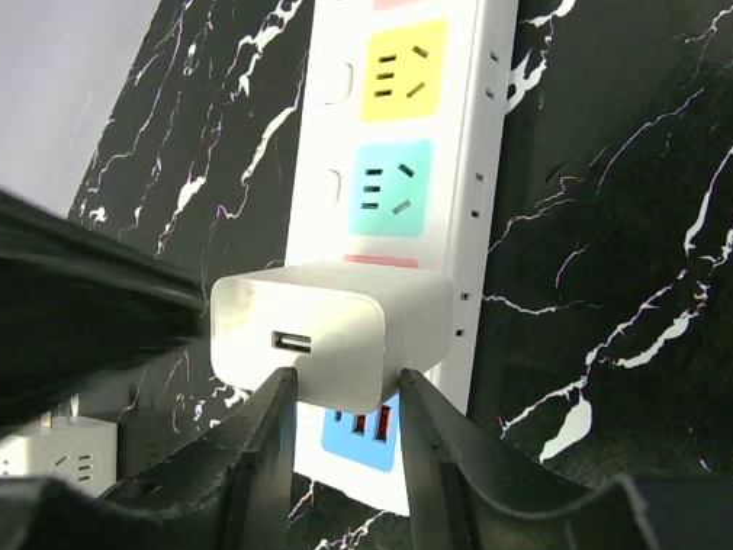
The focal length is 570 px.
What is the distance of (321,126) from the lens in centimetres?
23.0

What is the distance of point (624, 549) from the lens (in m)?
0.034

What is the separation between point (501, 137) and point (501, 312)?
6.5 centimetres

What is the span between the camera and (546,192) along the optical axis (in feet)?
0.668

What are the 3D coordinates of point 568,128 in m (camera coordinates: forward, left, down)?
(0.201, -0.070, -0.051)

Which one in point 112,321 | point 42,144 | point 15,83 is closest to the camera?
point 112,321

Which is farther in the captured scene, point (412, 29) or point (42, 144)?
point (42, 144)

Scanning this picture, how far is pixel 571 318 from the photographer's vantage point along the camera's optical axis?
0.638 feet

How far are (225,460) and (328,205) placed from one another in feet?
0.494

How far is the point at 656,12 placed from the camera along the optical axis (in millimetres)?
187

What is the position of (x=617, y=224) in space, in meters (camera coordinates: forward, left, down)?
(0.189, -0.082, -0.017)

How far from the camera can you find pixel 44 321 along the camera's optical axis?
0.117 meters

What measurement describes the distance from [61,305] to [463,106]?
0.137 metres

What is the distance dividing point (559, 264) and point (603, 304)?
0.020 metres

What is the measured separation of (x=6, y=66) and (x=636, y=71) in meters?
0.395

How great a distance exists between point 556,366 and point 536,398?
0.045ft

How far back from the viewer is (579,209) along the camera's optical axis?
0.196 metres

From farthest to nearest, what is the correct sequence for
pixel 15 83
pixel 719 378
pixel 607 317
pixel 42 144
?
pixel 42 144
pixel 15 83
pixel 607 317
pixel 719 378

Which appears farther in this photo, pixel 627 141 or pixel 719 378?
pixel 627 141

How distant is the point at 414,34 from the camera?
0.676 feet

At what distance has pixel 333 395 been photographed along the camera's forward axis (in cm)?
14.3

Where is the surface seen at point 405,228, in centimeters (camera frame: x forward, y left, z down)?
(20.1, -1.4, -1.6)
